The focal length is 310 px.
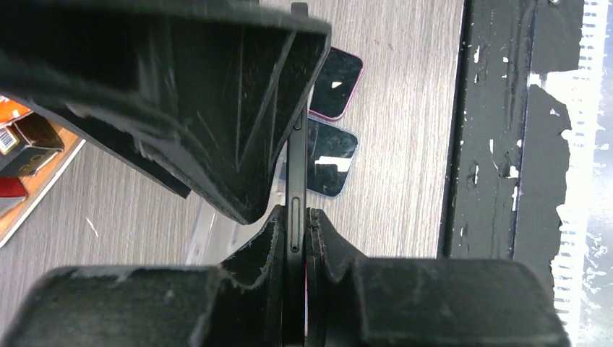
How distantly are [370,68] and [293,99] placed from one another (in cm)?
24.3

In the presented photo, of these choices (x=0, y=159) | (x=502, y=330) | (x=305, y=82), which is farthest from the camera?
(x=0, y=159)

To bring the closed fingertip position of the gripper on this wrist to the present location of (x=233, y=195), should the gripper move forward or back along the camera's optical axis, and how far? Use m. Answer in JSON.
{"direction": "back", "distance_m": 0.051}

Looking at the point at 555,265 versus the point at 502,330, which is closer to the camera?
the point at 502,330

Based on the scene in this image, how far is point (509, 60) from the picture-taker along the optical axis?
1.033 ft

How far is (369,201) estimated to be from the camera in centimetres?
32.3

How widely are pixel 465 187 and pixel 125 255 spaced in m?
0.37

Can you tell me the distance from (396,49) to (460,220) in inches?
7.42

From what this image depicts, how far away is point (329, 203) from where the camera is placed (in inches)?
12.86

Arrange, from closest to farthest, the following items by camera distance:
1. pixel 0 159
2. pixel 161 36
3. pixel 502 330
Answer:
pixel 502 330 → pixel 161 36 → pixel 0 159

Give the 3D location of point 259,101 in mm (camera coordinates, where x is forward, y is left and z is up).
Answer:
(92, 14, 21)

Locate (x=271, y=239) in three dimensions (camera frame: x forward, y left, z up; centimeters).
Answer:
(9.9, 1.1, -2.1)

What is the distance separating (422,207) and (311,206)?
0.11m

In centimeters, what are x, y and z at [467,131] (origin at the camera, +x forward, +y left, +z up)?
(31.8, -16.5, 4.3)

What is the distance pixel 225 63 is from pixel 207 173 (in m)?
0.03

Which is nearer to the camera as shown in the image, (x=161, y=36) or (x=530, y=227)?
(x=161, y=36)

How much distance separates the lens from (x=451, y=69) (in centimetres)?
32.0

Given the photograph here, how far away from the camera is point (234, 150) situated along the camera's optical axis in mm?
93

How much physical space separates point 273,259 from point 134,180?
0.32 metres

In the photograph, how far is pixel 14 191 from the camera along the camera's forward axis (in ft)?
1.06

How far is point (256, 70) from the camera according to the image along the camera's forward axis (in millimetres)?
87

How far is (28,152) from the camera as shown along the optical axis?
0.30 meters

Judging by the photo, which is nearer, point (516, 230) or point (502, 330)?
point (502, 330)

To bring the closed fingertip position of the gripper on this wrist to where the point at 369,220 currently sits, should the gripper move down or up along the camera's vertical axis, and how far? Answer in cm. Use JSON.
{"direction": "down", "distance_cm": 2.9}

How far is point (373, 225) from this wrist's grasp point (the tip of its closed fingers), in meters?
0.19

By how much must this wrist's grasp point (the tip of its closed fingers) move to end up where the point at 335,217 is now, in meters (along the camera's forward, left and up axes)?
(0.176, -0.034, -0.027)

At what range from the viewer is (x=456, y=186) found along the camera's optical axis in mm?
318
